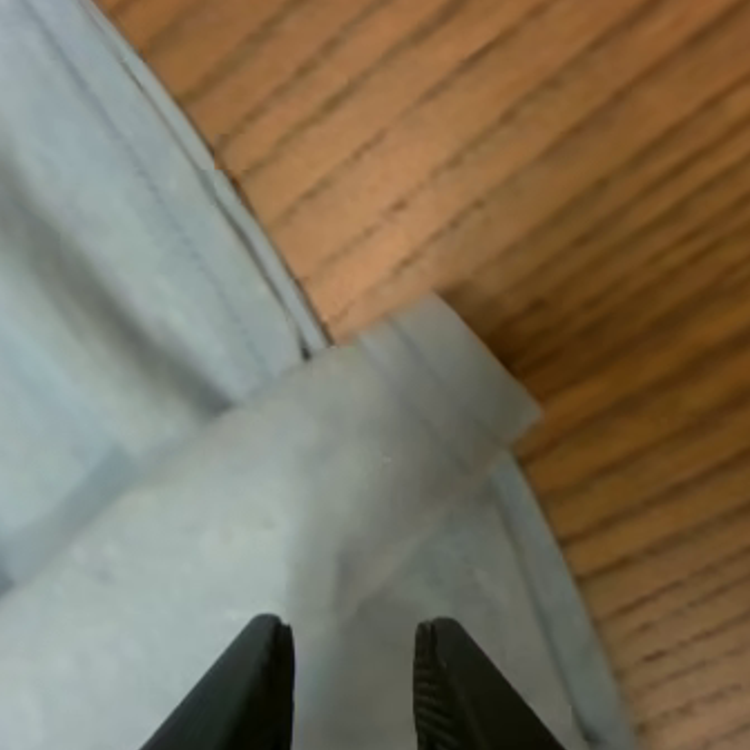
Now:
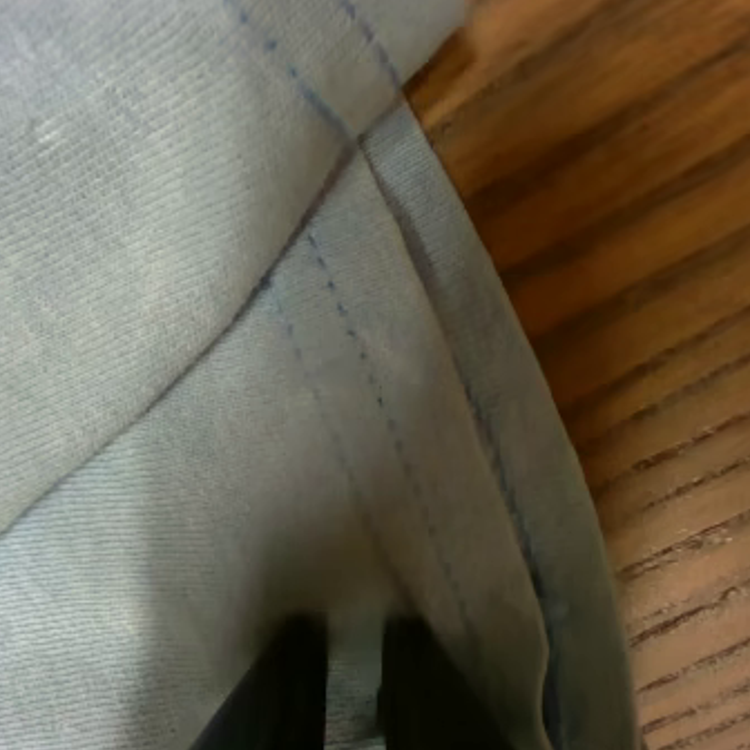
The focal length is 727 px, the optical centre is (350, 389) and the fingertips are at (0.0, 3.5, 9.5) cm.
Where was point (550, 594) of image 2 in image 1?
[593, 740]
